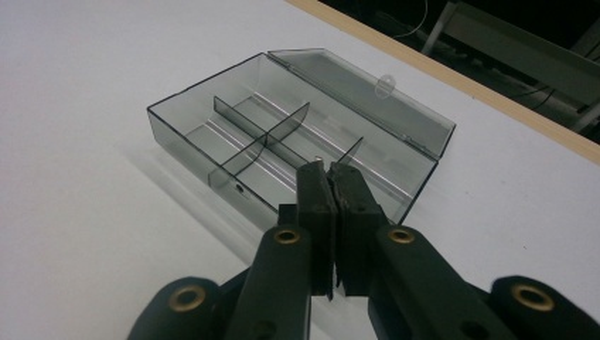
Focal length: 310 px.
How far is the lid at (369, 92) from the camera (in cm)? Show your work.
Actual size ≈ 19.6 cm
Edge pixels: (301, 50), (447, 141)
Size in the image = √((447 − 301)² + (141 − 50)²) = 172 px
Distance = focal length × actual size ÷ size in the image = 310 × 19.6 ÷ 172 = 35.3 cm
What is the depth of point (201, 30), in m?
0.372
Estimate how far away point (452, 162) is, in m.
0.307
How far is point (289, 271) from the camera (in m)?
0.060
